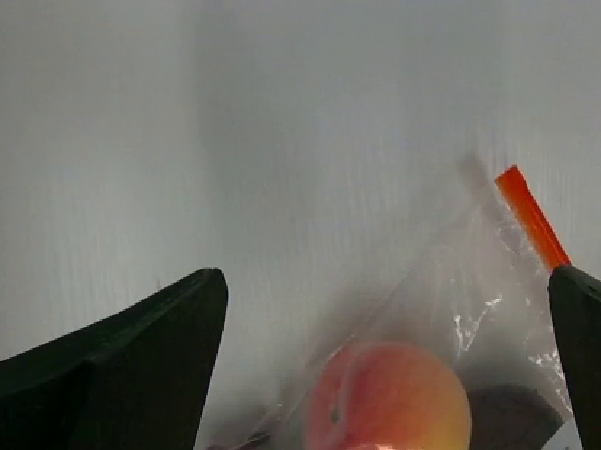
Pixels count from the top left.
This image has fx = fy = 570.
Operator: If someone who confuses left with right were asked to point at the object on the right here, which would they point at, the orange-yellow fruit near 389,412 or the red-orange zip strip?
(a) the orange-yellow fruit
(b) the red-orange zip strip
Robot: a
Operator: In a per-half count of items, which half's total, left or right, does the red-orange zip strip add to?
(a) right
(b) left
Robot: a
